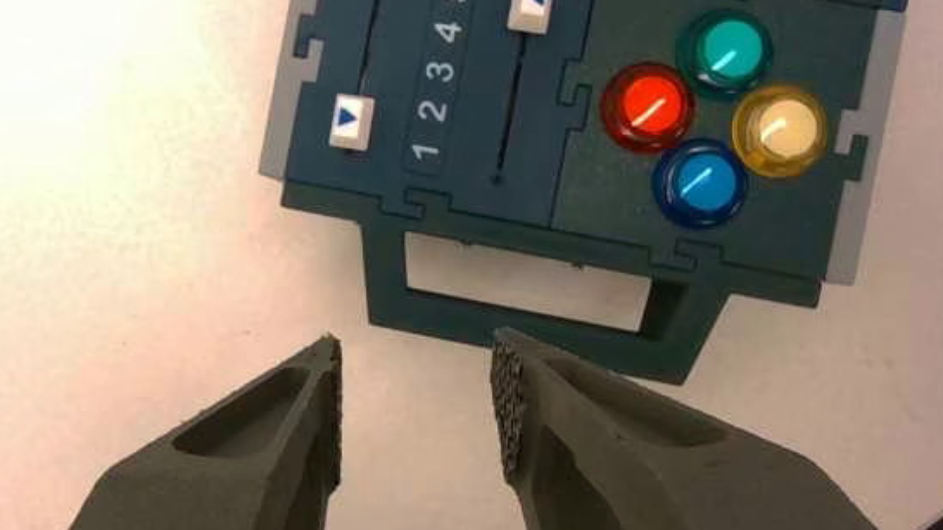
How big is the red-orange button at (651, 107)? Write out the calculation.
True size ≈ 3.2 cm
Edges: (601, 107), (693, 107)
Size in the image = 693 - 601 = 92 px
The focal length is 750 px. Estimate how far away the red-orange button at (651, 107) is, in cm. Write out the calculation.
Distance from the camera = focal length * true size / size in the image = 750 * 3.2 / 92 = 26.1 cm
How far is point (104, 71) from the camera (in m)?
0.382
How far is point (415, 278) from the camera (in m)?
0.367
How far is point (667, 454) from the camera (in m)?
0.085
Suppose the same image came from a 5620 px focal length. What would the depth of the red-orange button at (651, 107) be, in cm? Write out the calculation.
Distance from the camera = focal length * true size / size in the image = 5620 * 3.2 / 92 = 195.5 cm
